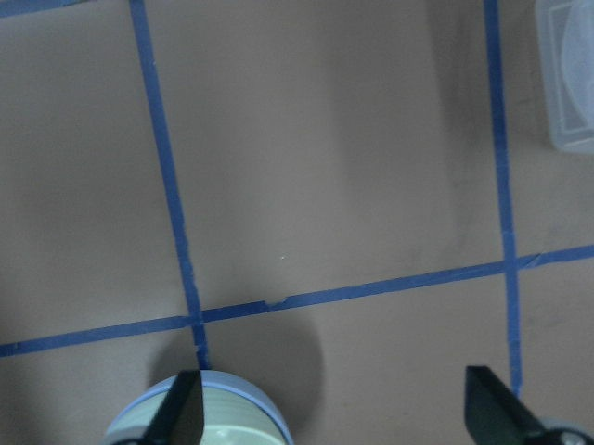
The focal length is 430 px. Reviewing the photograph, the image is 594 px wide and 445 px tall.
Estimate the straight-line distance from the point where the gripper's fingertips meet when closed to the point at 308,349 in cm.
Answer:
18.5

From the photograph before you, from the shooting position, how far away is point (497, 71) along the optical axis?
0.31 metres

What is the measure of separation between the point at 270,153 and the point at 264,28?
0.09 meters

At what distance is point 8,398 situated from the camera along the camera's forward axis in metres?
0.34

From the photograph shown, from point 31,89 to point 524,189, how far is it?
365 mm

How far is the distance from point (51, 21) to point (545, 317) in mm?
426

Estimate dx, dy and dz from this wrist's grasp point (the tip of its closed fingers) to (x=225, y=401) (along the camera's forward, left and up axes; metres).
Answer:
(0.112, 0.058, -0.055)

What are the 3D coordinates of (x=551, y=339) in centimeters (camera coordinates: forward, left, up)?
(34.6, -20.3, -9.5)

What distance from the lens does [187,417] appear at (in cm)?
12.8

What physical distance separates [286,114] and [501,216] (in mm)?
180

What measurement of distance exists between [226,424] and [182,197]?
6.17 inches

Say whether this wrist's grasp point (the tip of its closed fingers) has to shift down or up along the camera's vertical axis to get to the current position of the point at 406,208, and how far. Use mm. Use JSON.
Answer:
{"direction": "up", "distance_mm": 68}

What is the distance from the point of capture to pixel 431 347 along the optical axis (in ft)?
1.13

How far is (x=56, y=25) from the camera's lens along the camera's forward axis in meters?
0.29

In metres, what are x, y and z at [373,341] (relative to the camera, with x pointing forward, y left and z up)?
(0.341, -0.059, -0.094)

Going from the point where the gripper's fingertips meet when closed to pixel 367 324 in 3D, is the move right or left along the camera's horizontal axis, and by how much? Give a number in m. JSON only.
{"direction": "right", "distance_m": 0.042}

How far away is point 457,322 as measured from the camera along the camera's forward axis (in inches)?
13.41

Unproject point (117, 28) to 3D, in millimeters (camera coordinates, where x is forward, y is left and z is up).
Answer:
(296, 125, 134)

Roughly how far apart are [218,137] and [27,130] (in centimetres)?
13.5

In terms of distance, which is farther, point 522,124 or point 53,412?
point 53,412

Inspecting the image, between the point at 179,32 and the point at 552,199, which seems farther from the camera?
the point at 552,199

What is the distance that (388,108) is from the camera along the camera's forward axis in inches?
12.29

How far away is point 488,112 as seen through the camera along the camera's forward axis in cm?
31.5

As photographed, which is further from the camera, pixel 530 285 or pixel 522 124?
pixel 530 285

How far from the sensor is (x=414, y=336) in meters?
0.34
